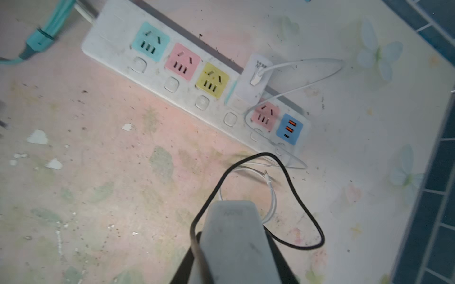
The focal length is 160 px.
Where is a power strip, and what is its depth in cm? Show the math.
Location: (135, 40)
Edges: (97, 18), (304, 137)
Apparent size = sqrt((304 - 97)^2 + (137 - 18)^2) = 239 px
True size: about 30.1 cm
Depth = focal length * true size / apparent size = 160 * 30.1 / 239 = 20.2 cm
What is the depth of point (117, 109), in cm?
21.7
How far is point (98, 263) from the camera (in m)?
0.21
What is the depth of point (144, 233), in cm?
22.5
